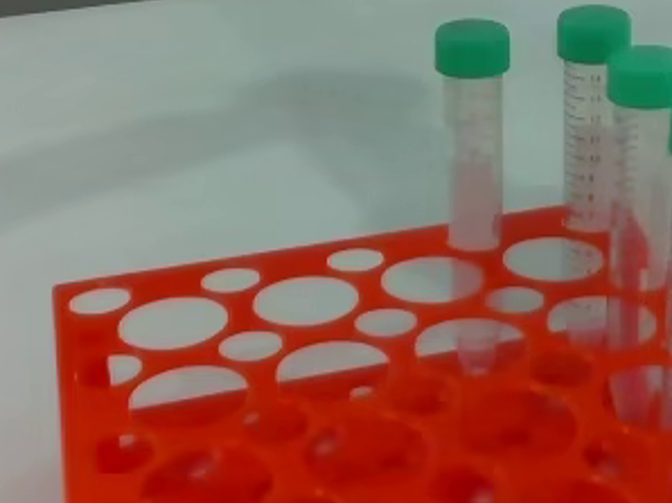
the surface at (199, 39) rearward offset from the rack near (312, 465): 0.43 m
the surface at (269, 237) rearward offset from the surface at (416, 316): 0.18 m
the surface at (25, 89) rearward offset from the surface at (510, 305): 0.31 m
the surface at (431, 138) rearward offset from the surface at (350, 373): 0.26 m
